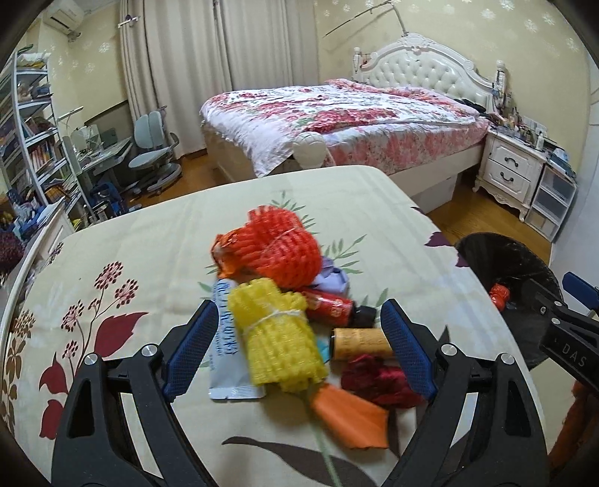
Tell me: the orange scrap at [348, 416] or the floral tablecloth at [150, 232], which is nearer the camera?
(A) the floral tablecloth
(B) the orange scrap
B
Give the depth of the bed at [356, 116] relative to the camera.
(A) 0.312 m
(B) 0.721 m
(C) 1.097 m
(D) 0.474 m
B
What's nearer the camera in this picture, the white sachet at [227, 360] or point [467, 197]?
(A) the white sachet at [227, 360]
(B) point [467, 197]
A
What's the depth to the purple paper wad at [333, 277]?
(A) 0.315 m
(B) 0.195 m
B
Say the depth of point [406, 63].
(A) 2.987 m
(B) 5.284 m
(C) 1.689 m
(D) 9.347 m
C
